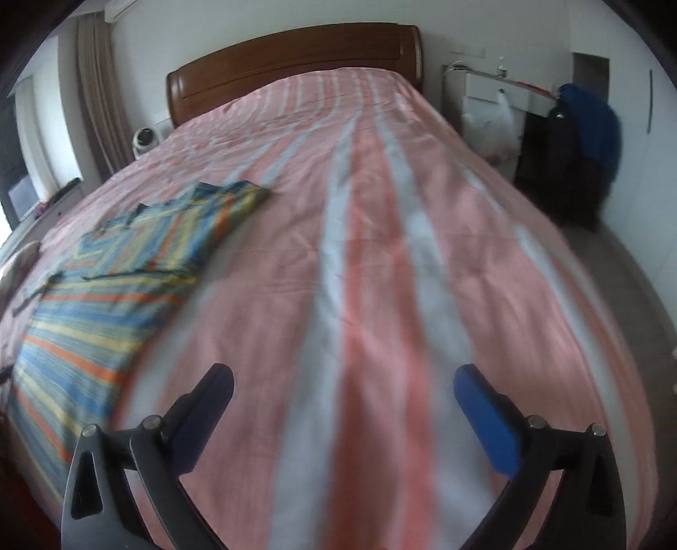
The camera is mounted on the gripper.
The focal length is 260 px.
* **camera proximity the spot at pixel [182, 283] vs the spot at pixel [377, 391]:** The spot at pixel [377, 391]
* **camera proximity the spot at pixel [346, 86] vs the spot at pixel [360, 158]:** The spot at pixel [360, 158]
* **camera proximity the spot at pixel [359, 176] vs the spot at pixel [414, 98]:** The spot at pixel [359, 176]
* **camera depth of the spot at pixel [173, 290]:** 19.5 centimeters
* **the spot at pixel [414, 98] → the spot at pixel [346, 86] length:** 35.7 centimeters
